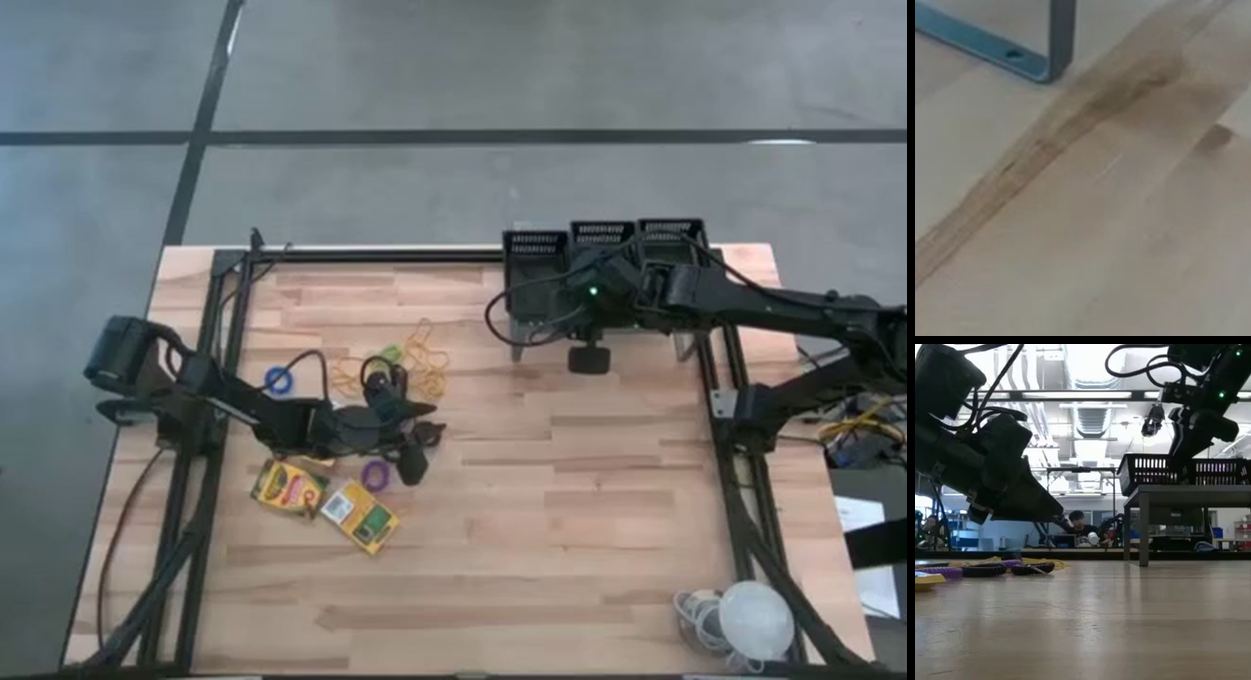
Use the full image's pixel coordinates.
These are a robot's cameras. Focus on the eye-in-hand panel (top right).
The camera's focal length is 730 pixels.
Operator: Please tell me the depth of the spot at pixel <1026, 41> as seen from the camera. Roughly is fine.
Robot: That's 30 cm.
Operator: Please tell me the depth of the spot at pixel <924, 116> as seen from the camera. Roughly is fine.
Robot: The depth is 26 cm.
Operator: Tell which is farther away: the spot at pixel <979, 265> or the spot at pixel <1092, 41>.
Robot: The farther one is the spot at pixel <1092, 41>.
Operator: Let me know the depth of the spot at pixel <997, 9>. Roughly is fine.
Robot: Looks like 32 cm.
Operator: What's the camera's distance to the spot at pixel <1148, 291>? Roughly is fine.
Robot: About 20 cm.
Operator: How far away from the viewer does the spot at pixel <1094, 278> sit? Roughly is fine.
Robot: 21 cm.
